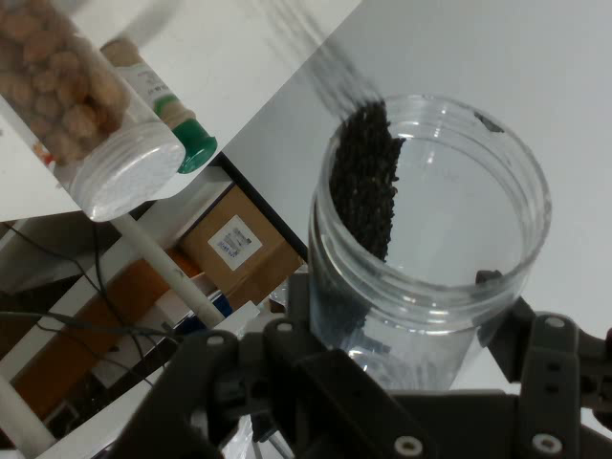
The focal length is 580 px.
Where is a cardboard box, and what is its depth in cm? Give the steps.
Pixel: (239, 249)
Edge pixels: (208, 216), (273, 289)
Size in the image = √((273 - 208)² + (289 - 216)²) = 98 px
True size ≈ 22.8 cm
Depth = focal length · true size / size in the image = 580 · 22.8 / 98 = 134.9 cm
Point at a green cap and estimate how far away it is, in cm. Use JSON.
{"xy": [192, 143], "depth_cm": 40.8}
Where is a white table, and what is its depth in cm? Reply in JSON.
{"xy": [239, 47], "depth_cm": 57.2}
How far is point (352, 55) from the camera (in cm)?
96.8
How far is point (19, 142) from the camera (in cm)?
43.4
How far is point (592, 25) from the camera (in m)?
0.785
